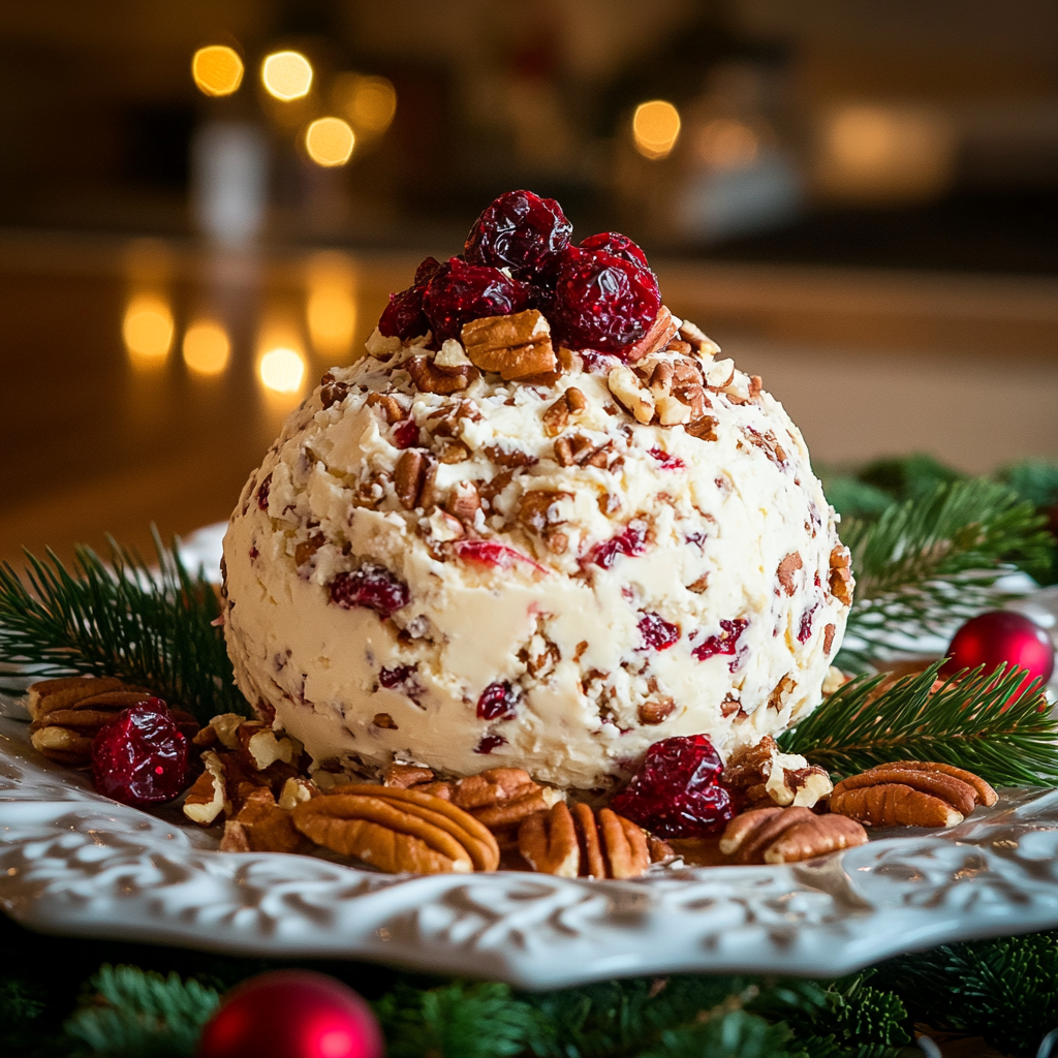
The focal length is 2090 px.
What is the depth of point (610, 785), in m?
0.350
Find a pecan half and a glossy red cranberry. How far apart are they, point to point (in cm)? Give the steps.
Pecan half: at (399, 831), depth ≈ 31.9 cm
Glossy red cranberry: at (677, 789), depth ≈ 33.5 cm
Offset across the image ≈ 4.4 cm
Depth offset = 33.5 - 31.9 = 1.6 cm
Straight-line distance = sqrt(offset across the image^2 + depth offset^2) = sqrt(4.4^2 + 1.6^2) = 4.7 cm
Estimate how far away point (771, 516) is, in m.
0.354
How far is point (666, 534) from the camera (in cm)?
34.0
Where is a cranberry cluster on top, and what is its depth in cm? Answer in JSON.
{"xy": [531, 277], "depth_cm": 35.8}
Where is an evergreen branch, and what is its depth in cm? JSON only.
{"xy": [935, 561], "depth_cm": 43.5}
